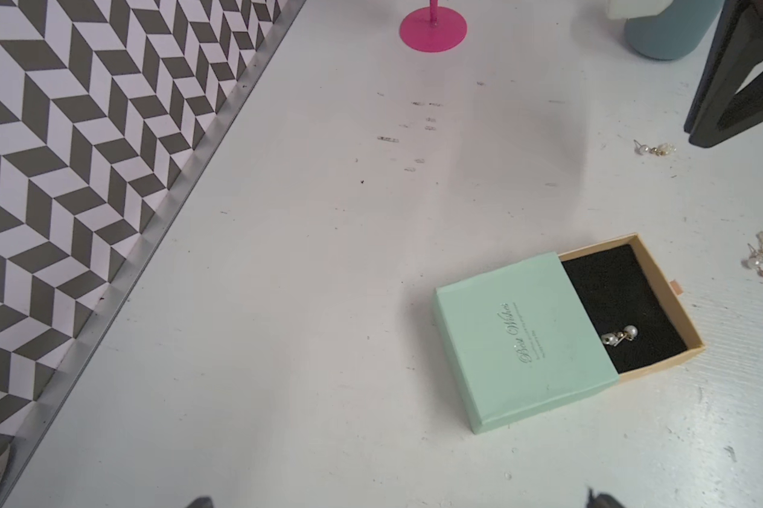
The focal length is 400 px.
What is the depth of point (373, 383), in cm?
28.9
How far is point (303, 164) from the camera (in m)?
0.385
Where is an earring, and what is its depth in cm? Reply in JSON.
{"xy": [627, 333], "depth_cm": 27.5}
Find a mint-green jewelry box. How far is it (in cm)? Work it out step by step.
Pixel: (530, 361)
Edge pixels: (450, 363), (674, 289)
Apparent size = sqrt((674 - 450)^2 + (363 - 289)^2) = 236 px
True size ≈ 16.4 cm
Depth = focal length * true size / apparent size = 400 * 16.4 / 236 = 27.8 cm
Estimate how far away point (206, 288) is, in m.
0.337
